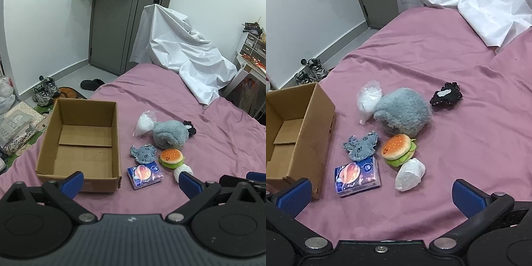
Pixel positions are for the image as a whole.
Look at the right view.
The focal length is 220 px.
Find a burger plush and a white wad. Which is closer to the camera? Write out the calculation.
Burger plush: at (398, 150), depth ≈ 31.4 cm
White wad: at (410, 174), depth ≈ 28.1 cm
Comparison: 28.1 < 31.4
Answer: white wad
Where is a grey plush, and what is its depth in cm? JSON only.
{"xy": [402, 111], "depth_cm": 32.0}
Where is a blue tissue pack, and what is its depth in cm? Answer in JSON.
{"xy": [357, 176], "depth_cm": 32.9}
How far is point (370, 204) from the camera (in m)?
0.31
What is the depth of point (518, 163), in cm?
26.1
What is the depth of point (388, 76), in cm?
48.3
